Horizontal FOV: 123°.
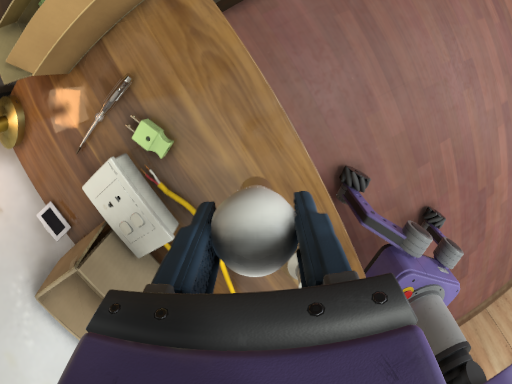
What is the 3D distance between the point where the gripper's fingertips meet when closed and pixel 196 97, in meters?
0.151

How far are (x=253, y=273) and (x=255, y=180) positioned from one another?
0.235 ft

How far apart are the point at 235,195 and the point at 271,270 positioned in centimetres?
4.3

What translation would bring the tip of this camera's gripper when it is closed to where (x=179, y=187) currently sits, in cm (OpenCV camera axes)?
(-9.1, -2.1, 12.0)

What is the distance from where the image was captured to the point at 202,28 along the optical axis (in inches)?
7.87

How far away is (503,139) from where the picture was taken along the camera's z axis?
660mm

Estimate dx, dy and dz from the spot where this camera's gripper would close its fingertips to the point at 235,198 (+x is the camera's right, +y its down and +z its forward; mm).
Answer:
(-11, -12, -32)

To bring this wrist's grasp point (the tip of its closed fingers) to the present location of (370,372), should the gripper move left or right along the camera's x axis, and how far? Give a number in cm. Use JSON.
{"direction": "right", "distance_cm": 2.3}

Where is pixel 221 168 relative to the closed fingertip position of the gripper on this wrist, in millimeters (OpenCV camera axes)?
(-38, -41, 109)

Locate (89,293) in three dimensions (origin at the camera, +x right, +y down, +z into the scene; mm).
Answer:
(-322, 196, 354)

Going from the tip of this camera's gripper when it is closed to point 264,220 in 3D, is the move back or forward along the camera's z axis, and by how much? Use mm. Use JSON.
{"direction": "back", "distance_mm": 43}

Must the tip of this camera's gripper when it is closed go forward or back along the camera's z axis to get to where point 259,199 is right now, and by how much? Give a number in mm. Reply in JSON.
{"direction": "back", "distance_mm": 36}

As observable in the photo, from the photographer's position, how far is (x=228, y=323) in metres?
0.055

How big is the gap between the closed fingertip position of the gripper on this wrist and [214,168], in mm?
125

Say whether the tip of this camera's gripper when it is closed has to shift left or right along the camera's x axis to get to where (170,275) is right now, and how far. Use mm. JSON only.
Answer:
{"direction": "left", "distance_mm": 35}

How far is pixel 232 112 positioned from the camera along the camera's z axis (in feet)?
0.774

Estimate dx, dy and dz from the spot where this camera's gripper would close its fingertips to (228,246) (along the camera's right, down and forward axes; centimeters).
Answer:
(-1.4, 1.1, -4.1)

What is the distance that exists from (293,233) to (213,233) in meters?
0.041

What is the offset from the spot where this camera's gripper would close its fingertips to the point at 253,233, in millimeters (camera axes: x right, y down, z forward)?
(-1, 4, -44)

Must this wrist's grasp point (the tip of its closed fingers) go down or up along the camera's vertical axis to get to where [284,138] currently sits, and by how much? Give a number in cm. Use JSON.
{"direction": "up", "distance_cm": 7.1}
